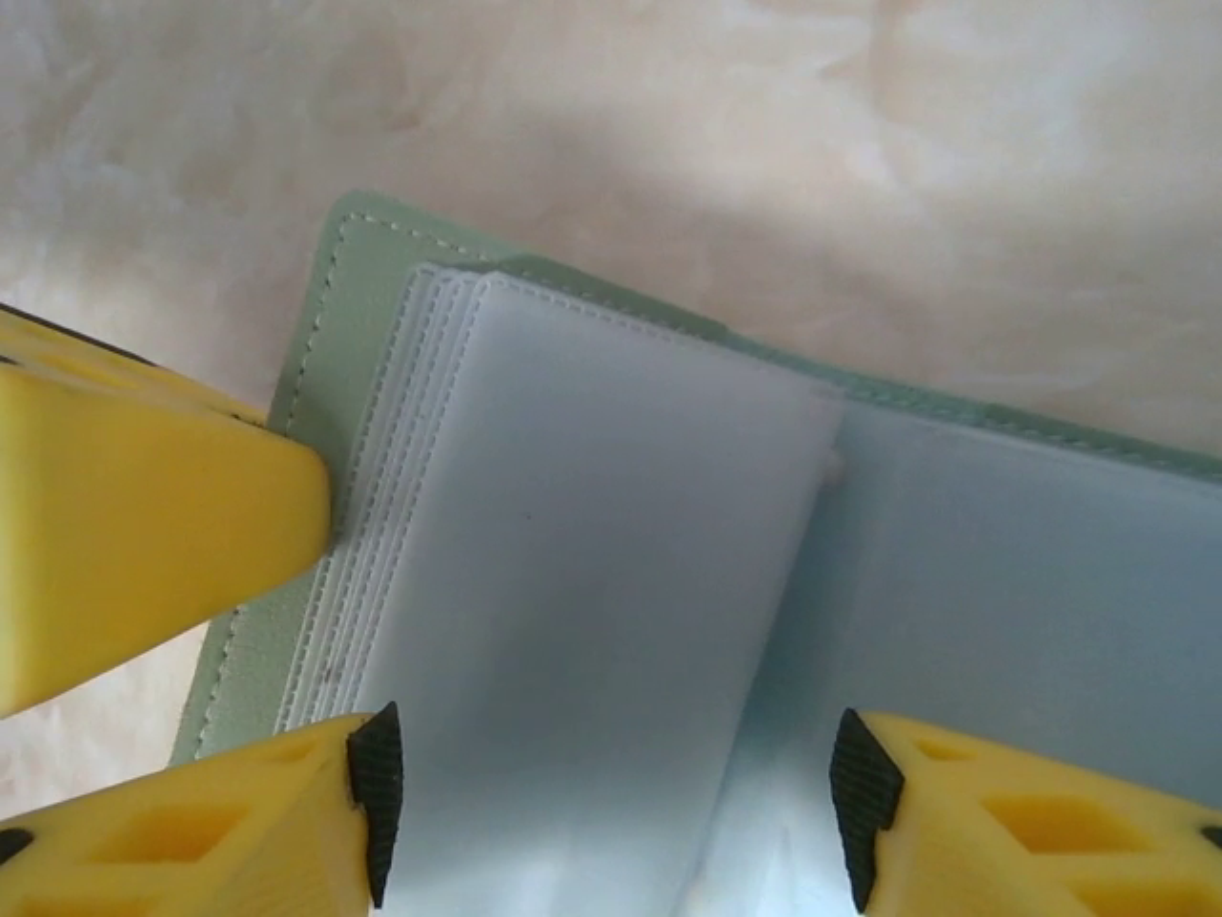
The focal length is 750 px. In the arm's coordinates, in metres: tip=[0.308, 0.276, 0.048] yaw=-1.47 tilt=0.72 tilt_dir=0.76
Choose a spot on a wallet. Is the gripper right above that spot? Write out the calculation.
Wallet: at (642, 539)
Where the gripper would land: (676, 718)
Offset right in the image: about -0.001 m
Offset up in the image: about 0.026 m
Image right, in the arm's axes = (cos(yaw), sin(yaw)) = (cos(-1.47), sin(-1.47)) = (0.101, -0.995)
Image up, in the arm's axes = (-sin(yaw), cos(yaw)) = (0.995, 0.101)
Move = offset right * image right + offset up * image up = -0.001 * (0.101, -0.995) + 0.026 * (0.995, 0.101) = (0.026, 0.004) m
Target = tip + move = (0.308, 0.276) + (0.026, 0.004) = (0.334, 0.280) m
Length of the move = sqrt(0.026^2 + 0.004^2) = 0.026 m
Lined up (within 0.02 m)? 0.026 >= 0.02, so no
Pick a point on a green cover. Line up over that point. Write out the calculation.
Green cover: at (375, 239)
Where the gripper would land: (676, 718)
Offset right in the image: about -0.027 m
Offset up in the image: about 0.065 m
Image right, in the arm's axes = (cos(yaw), sin(yaw)) = (cos(-1.47), sin(-1.47)) = (0.101, -0.995)
Image up, in the arm's axes = (-sin(yaw), cos(yaw)) = (0.995, 0.101)
Move = offset right * image right + offset up * image up = -0.027 * (0.101, -0.995) + 0.065 * (0.995, 0.101) = (0.062, 0.033) m
Target = tip + move = (0.308, 0.276) + (0.062, 0.033) = (0.370, 0.309) m
Length of the move = sqrt(0.062^2 + 0.033^2) = 0.070 m
Lined up already (within 0.02 m)? 0.070 >= 0.02, so no
